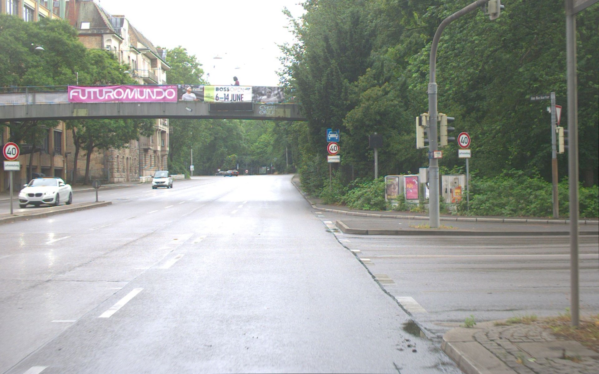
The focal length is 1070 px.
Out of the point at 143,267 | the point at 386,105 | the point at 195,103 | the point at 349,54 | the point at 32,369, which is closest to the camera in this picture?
the point at 32,369

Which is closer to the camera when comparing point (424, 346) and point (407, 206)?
point (424, 346)

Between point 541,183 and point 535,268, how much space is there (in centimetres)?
2137

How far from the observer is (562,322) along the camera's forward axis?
1027cm

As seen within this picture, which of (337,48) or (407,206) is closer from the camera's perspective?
(407,206)

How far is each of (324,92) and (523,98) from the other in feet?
30.2

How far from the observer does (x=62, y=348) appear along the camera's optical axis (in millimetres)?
9481

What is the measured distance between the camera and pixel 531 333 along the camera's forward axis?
9518 mm

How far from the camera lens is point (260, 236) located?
2598cm

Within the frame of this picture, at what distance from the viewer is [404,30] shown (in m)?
70.0

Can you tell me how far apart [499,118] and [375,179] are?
19.7ft

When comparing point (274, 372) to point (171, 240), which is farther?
point (171, 240)

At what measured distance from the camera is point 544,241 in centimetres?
2568

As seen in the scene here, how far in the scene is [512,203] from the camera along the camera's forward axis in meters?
38.6

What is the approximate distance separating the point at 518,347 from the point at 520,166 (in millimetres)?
35102

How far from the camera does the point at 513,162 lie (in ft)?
144

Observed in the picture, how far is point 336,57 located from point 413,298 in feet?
118

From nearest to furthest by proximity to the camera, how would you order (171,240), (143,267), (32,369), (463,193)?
1. (32,369)
2. (143,267)
3. (171,240)
4. (463,193)

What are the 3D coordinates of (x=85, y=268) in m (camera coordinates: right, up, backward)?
(-3.46, -1.38, -17.37)

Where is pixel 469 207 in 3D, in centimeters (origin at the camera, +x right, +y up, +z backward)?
(643, -88, -3985)

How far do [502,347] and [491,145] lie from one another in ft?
110

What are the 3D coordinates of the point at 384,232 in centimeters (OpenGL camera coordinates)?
(222, -126, -2727)

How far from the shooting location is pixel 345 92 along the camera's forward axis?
48469 mm
